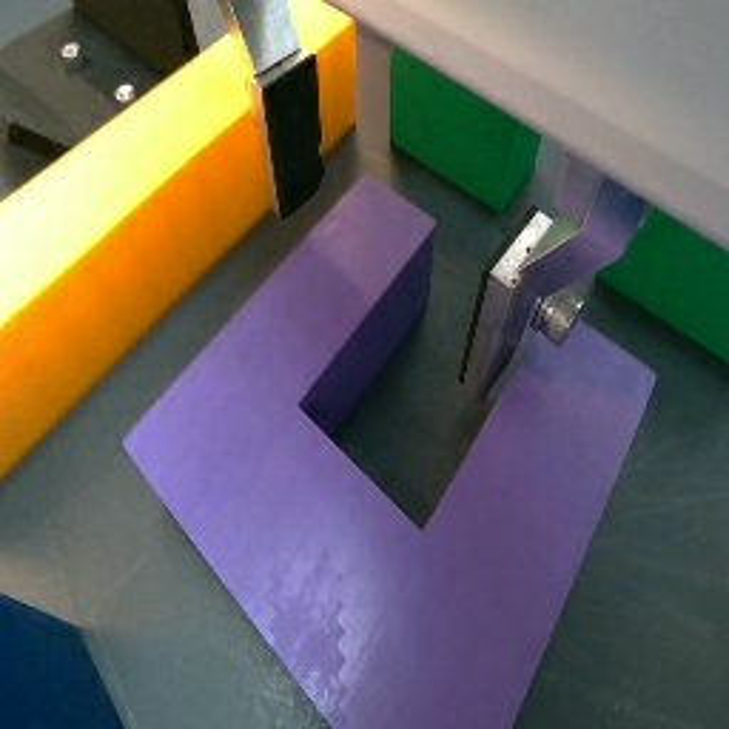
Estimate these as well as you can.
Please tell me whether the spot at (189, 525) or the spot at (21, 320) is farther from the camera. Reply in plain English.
The spot at (21, 320) is farther.

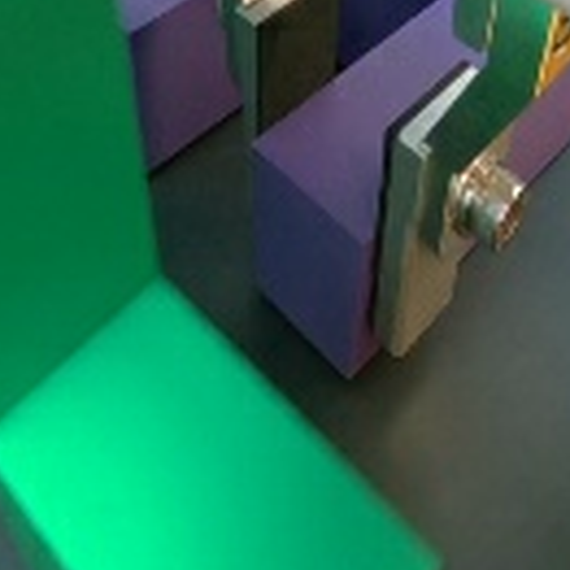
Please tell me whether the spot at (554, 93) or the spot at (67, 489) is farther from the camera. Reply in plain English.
The spot at (554, 93) is farther.

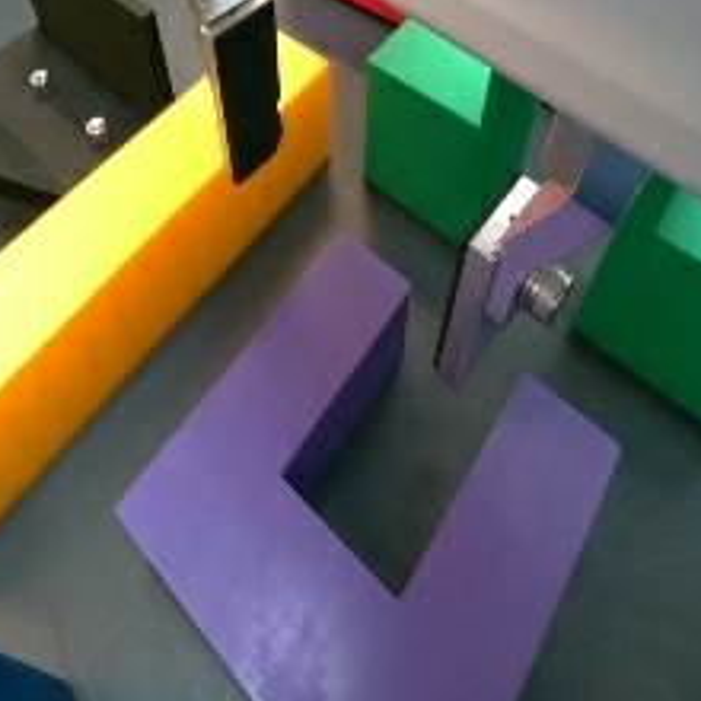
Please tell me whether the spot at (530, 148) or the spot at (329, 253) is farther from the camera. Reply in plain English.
The spot at (530, 148) is farther.

